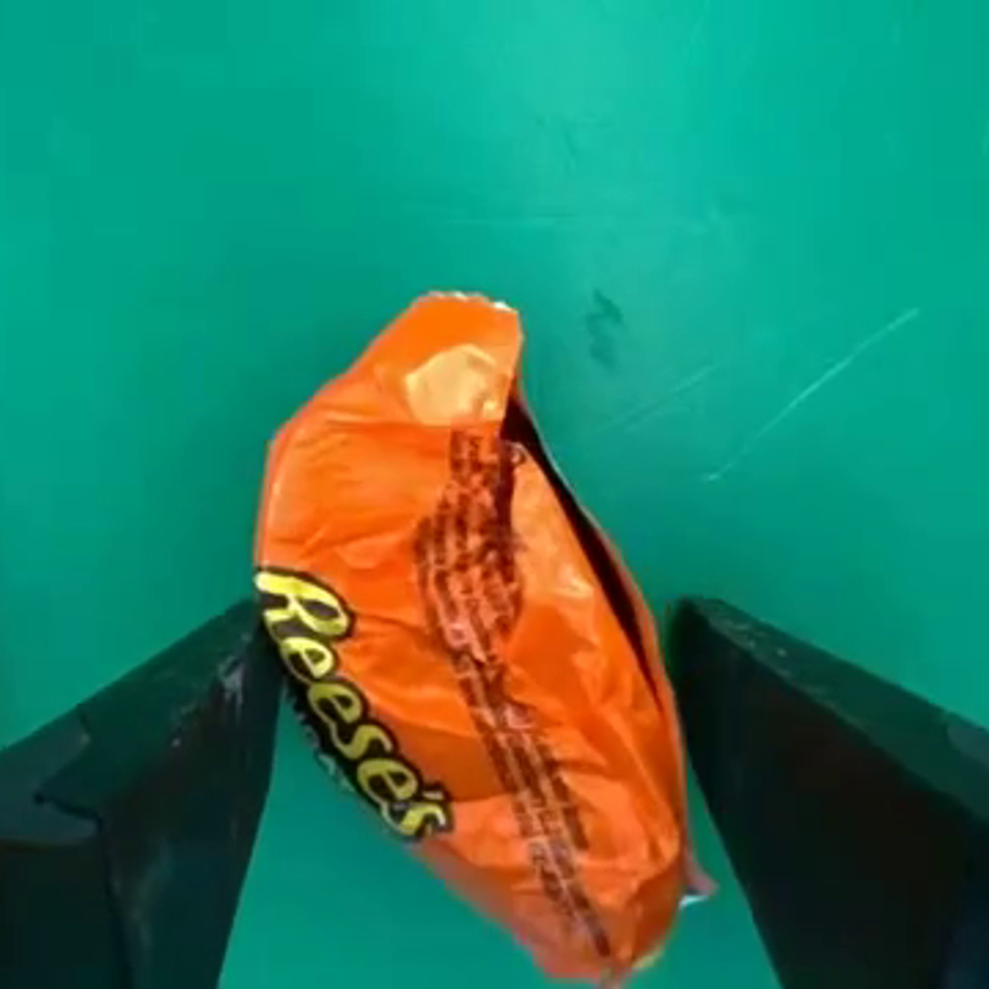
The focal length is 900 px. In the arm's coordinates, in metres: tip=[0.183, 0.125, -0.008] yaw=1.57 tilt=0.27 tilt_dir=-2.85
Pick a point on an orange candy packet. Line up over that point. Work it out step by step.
Orange candy packet: pixel (451, 605)
Where the gripper would land: (487, 643)
Gap right in the image: about -0.004 m
Gap up in the image: about 0.010 m
Image right, in the arm's axes = (cos(yaw), sin(yaw)) = (cos(1.57), sin(1.57)) = (0.001, 1.000)
Image up, in the arm's axes = (-sin(yaw), cos(yaw)) = (-1.000, 0.001)
Move = gap right * image right + gap up * image up = -0.004 * (0.001, 1.000) + 0.010 * (-1.000, 0.001) = (-0.010, -0.004) m
Goal = tip + move = (0.183, 0.125) + (-0.010, -0.004) = (0.173, 0.121) m
Length of the move = sqrt((-0.010)^2 + (-0.004)^2) = 0.011 m
Lined up before the move (within 0.02 m)? 0.011 < 0.02, so yes
